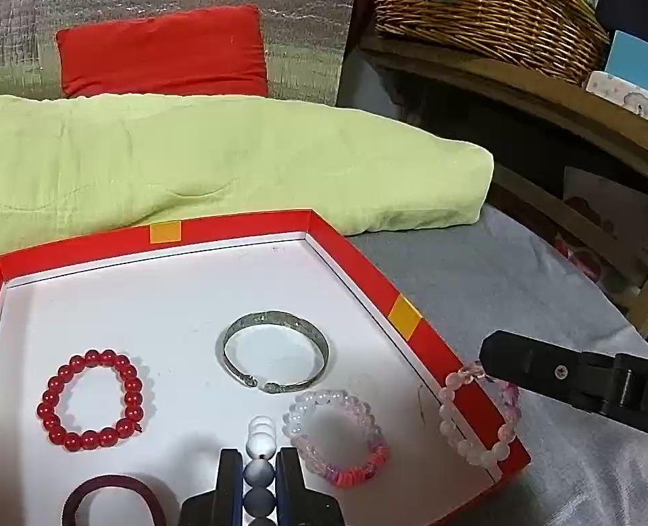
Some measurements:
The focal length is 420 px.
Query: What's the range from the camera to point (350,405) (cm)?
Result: I'd estimate 21.6 cm.
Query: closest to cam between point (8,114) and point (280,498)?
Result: Point (280,498) is in front.
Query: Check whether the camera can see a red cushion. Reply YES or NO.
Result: YES.
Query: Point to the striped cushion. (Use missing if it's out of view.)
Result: missing
